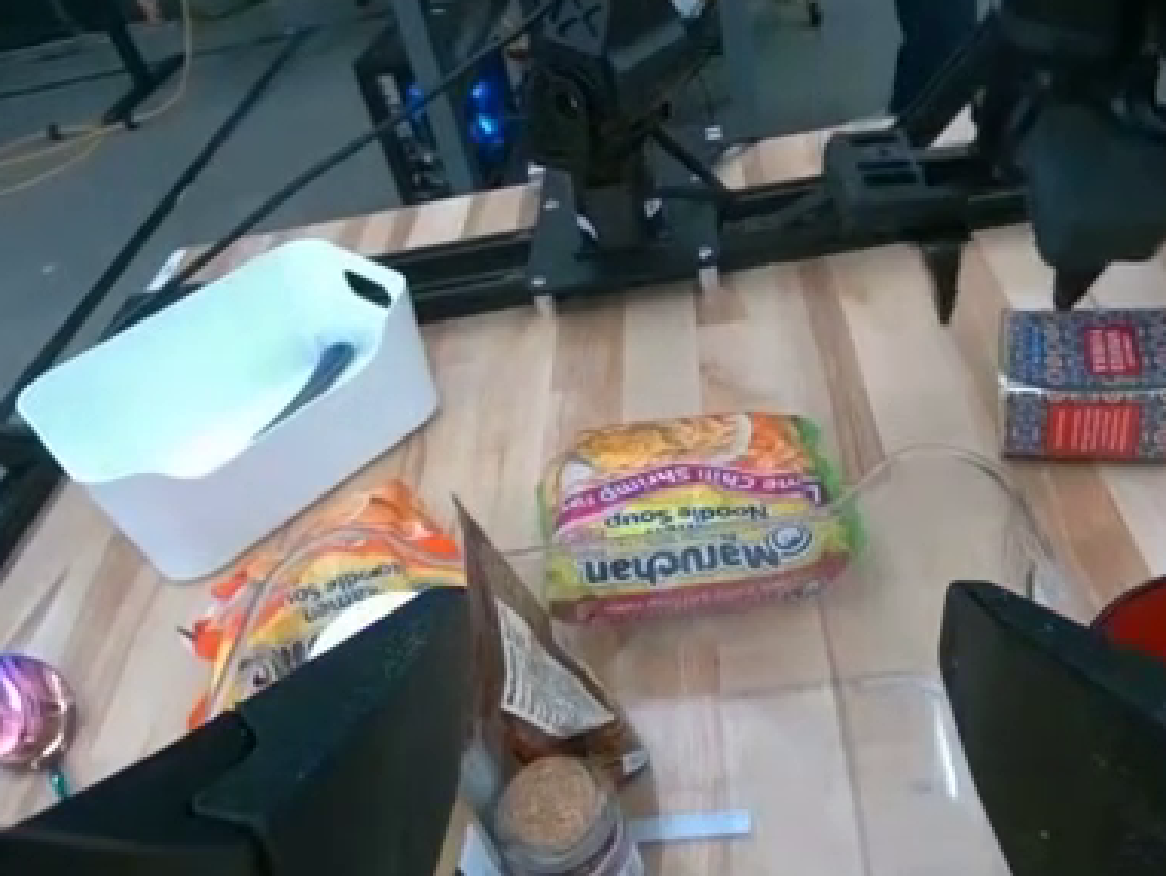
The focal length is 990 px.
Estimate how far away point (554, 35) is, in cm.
54.0
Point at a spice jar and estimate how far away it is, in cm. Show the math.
Position in the image: (569, 843)
Edges: (513, 872), (622, 818)
Apparent span = √((622 - 513)² + (872 - 818)²) = 122 px
Actual span ≈ 3.7 cm
Depth = focal length × actual span / apparent span = 990 × 3.7 / 122 = 30.0 cm
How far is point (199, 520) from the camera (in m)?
0.487
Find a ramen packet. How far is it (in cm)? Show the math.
Position in the image: (697, 523)
Edges: (543, 530), (838, 499)
Apparent span = √((838 - 543)² + (530 - 499)²) = 297 px
Actual span ≈ 12.7 cm
Depth = focal length × actual span / apparent span = 990 × 12.7 / 297 = 42.3 cm
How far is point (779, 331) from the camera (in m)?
0.580
